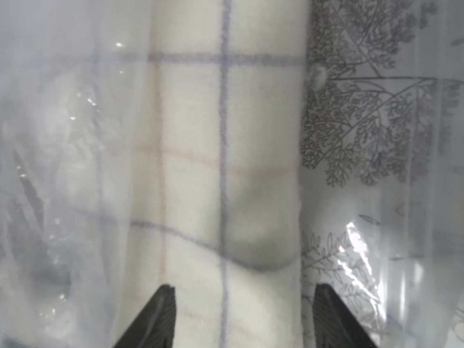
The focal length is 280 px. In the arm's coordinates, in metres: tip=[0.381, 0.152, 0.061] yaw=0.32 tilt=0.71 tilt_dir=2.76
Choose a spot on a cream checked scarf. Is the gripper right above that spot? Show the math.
Cream checked scarf: at (228, 107)
Where the gripper would land: (267, 280)
Offset right in the picture ≈ -0.009 m
Offset up in the picture ≈ 0.062 m
Picture right, in the arm's axes = (cos(yaw), sin(yaw)) = (cos(0.32), sin(0.32)) = (0.949, 0.315)
Picture up, in the arm's axes = (-sin(yaw), cos(yaw)) = (-0.315, 0.949)
Move = offset right · picture right + offset up · picture up = -0.009 · (0.949, 0.315) + 0.062 · (-0.315, 0.949) = (-0.028, 0.056) m
New position = tip + move = (0.381, 0.152) + (-0.028, 0.056) = (0.353, 0.208) m
Length of the move = √((-0.028)² + 0.056²) = 0.063 m
Lined up (within 0.02 m)? 0.063 ≥ 0.02, so no
